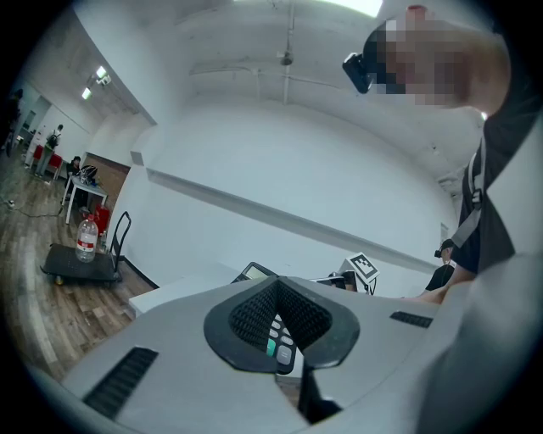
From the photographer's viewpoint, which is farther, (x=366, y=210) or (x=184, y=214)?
(x=184, y=214)

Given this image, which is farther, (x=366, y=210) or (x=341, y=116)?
(x=341, y=116)

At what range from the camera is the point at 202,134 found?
1.266 metres

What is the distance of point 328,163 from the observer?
3.708ft

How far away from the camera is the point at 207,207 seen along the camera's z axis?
1254 mm

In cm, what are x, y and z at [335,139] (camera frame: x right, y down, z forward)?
(67.8, -82.4, 118.3)

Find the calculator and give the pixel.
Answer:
[254, 274]

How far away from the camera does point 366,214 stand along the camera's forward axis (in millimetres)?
1045

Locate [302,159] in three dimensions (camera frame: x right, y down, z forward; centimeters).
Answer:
(28.3, -53.1, 114.2)

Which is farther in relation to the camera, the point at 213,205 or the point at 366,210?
the point at 213,205

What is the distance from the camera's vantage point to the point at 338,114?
1206mm

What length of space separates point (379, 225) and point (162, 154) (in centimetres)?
257.9

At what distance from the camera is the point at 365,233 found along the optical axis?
40.06 inches

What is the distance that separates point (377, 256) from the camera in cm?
105.7

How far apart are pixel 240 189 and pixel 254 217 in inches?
11.46

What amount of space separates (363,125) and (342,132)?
36.4 cm

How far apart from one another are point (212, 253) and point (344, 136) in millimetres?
1895

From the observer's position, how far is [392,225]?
1.035 m
